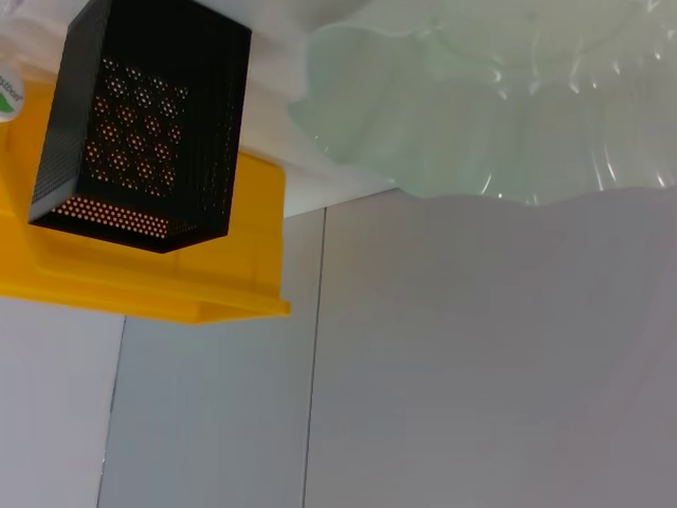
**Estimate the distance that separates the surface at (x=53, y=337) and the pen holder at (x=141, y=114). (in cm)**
66.4

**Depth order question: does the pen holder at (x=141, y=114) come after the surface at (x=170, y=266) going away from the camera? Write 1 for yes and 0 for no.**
0

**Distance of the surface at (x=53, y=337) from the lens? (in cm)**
85.7

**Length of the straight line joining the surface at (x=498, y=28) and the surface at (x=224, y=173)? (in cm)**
15.3

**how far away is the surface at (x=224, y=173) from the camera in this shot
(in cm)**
31.1

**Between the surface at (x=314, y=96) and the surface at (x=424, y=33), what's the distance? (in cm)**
7.0

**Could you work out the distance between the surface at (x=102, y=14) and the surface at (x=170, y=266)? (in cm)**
17.9

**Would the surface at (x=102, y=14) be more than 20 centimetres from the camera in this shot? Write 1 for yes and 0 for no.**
1

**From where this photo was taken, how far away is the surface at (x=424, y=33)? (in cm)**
33.2

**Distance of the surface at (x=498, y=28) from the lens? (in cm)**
32.3

